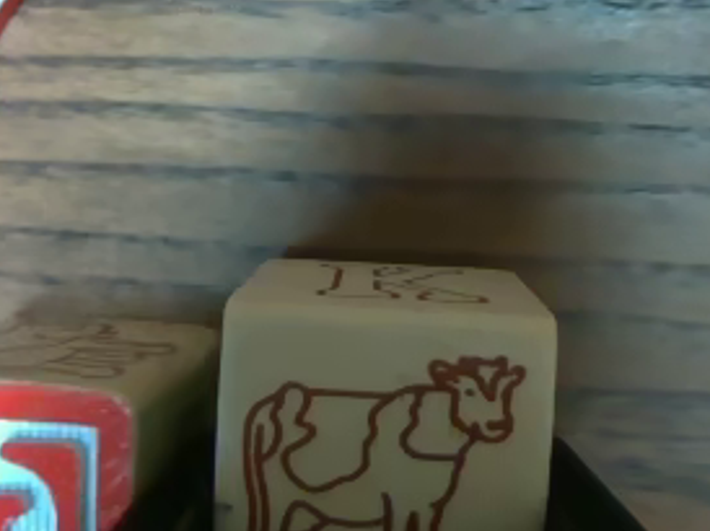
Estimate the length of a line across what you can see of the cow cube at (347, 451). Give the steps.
Actual span ≈ 3.0 cm
Endpoints: (215, 446), (549, 461)
Span in pixels = √((549 - 215)² + (461 - 446)²) = 334 px
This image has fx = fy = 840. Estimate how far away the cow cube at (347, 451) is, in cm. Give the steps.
Distance = focal length · actual span / span in pixels = 840 · 3.0 / 334 = 7.5 cm
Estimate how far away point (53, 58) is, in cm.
10.9
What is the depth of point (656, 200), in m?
0.103
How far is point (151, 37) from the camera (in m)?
0.108
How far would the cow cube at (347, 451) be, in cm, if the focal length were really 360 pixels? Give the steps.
Distance = focal length · actual span / span in pixels = 360 · 3.0 / 334 = 3.2 cm
